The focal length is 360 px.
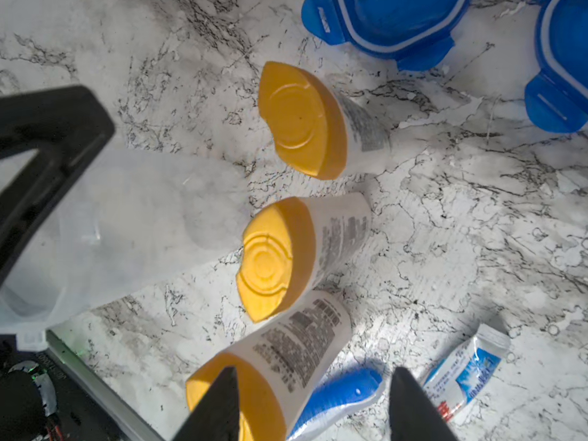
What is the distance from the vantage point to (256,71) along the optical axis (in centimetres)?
26.0

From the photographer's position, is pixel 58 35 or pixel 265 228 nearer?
pixel 265 228

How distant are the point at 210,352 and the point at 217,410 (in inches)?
8.95

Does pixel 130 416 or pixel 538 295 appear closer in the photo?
pixel 538 295

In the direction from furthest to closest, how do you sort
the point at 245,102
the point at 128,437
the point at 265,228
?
the point at 128,437 > the point at 245,102 > the point at 265,228

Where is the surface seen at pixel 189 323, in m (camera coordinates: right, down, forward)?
(-0.084, 0.076, 0.304)

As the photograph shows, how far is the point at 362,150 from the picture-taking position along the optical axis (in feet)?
0.49

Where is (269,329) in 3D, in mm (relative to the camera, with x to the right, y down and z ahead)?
(-12, 49, 184)

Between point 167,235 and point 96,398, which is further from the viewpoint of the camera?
point 96,398

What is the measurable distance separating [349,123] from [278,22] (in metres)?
0.15

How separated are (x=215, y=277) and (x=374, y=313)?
127 mm

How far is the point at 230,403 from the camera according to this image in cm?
9.0

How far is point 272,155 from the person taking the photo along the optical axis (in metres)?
0.26

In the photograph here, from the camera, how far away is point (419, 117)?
21.3 cm

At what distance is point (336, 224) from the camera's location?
162 millimetres

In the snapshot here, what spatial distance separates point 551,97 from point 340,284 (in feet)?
0.52

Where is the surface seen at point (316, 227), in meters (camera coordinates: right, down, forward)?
(0.009, 0.002, 0.141)

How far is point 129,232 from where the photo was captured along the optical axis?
167 millimetres

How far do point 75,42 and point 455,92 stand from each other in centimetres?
34.1

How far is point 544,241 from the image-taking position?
0.19m

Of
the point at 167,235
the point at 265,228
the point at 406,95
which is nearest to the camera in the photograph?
the point at 265,228

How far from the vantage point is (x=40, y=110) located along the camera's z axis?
0.08 m

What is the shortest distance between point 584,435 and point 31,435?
436mm
